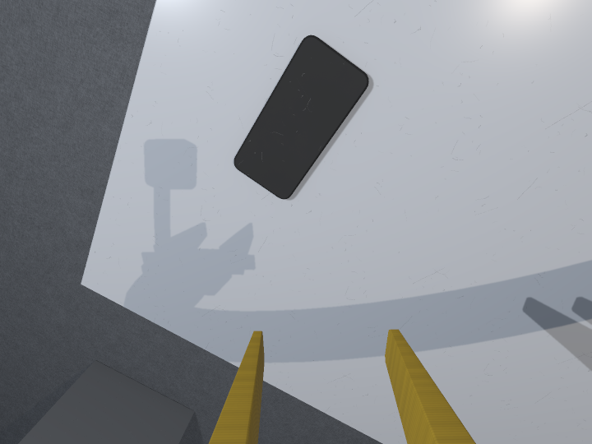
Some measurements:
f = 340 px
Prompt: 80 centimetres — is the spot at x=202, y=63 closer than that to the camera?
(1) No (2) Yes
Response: 2

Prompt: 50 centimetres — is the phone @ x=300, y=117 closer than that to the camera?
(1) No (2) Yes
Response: 2

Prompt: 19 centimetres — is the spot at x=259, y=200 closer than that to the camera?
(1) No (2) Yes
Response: 1

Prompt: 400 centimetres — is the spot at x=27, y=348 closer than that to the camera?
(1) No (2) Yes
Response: 2

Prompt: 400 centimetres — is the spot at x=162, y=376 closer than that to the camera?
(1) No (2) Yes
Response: 2

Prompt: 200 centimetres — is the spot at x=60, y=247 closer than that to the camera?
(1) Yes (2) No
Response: 1

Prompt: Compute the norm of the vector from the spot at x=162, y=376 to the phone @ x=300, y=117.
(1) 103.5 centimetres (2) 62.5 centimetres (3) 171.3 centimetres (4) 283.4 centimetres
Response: 3

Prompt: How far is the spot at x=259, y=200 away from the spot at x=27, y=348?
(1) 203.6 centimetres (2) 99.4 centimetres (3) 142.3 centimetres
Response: 1

